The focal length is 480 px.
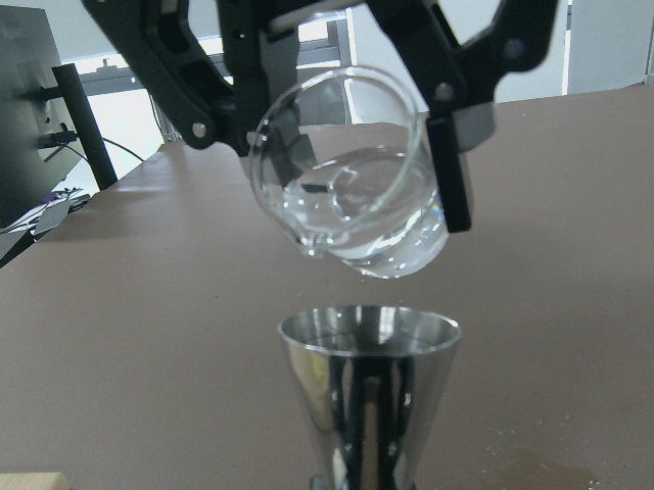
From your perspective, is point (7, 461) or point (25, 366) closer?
point (7, 461)

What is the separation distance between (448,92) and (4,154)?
0.810 meters

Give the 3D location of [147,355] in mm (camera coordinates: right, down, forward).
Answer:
(-165, 99, 435)

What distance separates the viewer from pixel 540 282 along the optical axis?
45.4cm

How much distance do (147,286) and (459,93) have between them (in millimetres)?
499

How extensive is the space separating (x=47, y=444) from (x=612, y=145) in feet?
2.773

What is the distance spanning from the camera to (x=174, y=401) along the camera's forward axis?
1.236 ft

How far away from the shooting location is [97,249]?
67.3 centimetres

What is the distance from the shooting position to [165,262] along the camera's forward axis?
1.987 feet

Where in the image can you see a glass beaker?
(352, 174)

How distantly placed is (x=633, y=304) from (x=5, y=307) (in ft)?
2.155

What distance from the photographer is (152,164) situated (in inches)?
41.43

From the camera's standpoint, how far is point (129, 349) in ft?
1.466

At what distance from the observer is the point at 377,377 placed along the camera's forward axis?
0.105 metres

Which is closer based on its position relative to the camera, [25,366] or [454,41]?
[454,41]

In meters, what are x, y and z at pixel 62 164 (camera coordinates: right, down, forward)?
(-0.518, -0.162, 0.929)

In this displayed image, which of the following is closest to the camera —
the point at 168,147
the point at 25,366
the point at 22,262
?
the point at 25,366

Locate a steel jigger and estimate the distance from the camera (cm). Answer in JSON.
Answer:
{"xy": [368, 378], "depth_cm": 10.5}

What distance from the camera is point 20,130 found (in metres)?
0.791
